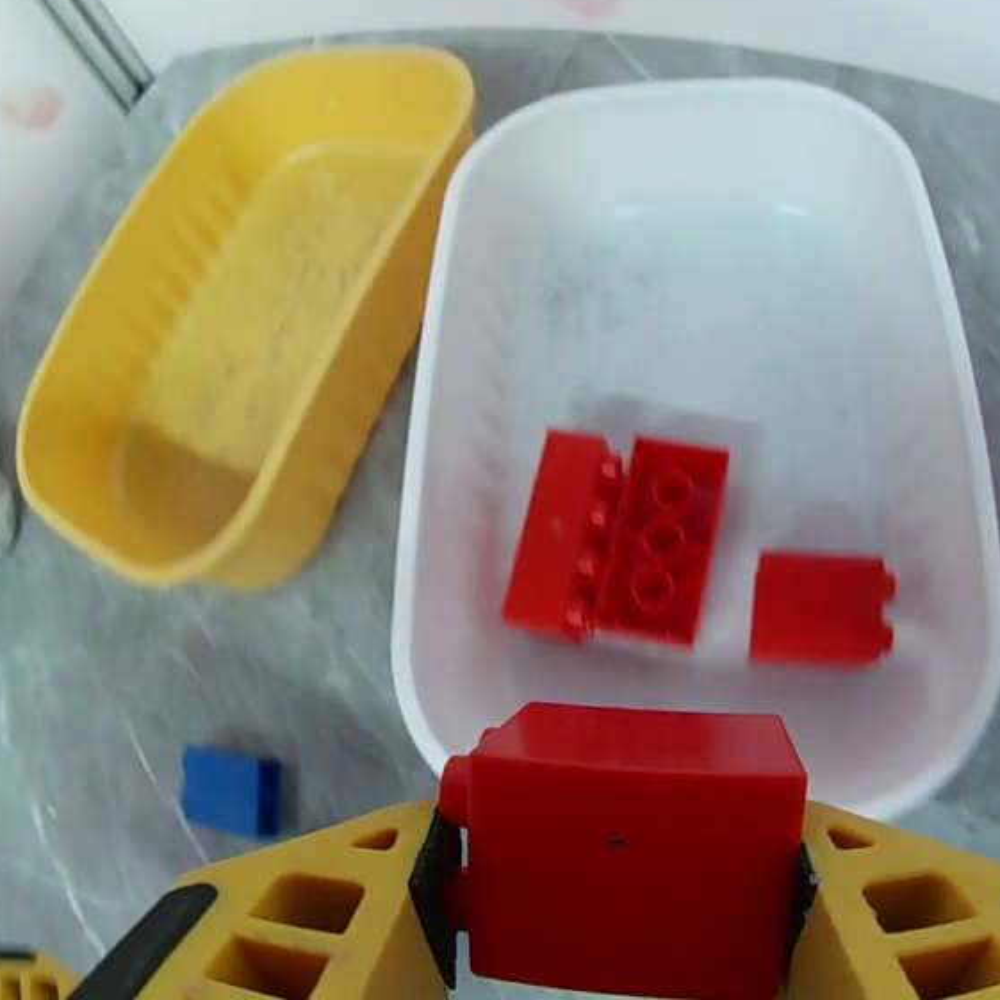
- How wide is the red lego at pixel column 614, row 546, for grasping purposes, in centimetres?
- 5.8 cm
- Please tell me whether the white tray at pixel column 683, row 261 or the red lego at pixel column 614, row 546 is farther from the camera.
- The white tray
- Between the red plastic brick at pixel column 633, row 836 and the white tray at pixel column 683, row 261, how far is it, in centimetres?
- 25.2 cm
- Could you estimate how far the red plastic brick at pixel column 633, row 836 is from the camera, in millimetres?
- 74 mm
